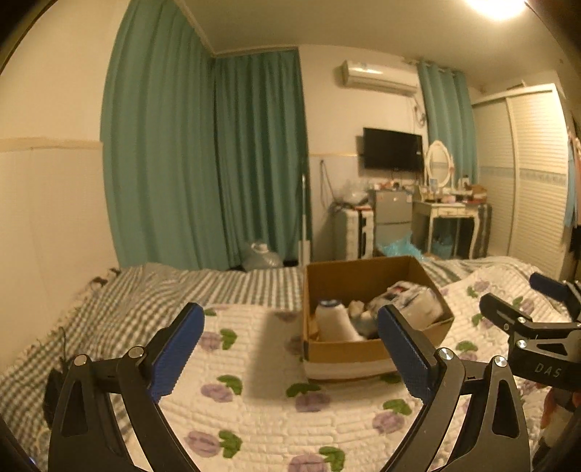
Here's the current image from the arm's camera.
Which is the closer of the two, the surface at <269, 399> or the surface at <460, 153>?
The surface at <269, 399>
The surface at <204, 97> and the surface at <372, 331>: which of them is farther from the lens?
The surface at <204, 97>
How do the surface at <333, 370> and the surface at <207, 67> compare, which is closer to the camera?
The surface at <333, 370>
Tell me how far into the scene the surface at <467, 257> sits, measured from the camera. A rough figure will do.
2.0 meters
